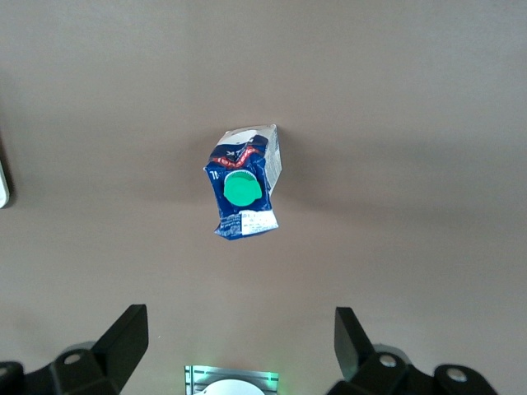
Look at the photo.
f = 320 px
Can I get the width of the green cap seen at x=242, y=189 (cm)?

3.5 cm

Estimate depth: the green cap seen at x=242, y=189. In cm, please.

29.1 cm

